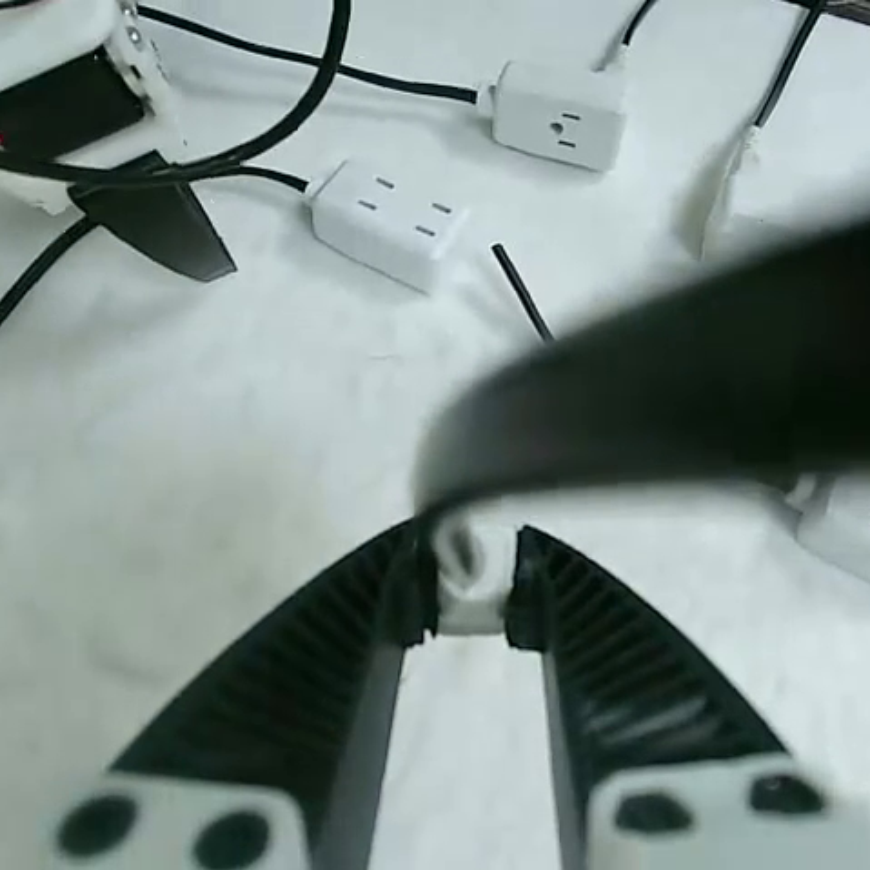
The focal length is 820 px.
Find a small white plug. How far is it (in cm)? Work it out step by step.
Pixel: (385, 222)
Opposite edges: (315, 187), (448, 250)
Span in the image = sqrt((448 - 315)^2 + (250 - 187)^2) = 147 px
True span: about 5.1 cm
Depth = focal length * true span / span in the image = 820 * 5.1 / 147 = 28.4 cm
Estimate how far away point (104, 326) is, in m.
0.271
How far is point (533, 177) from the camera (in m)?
0.317
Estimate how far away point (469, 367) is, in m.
0.274
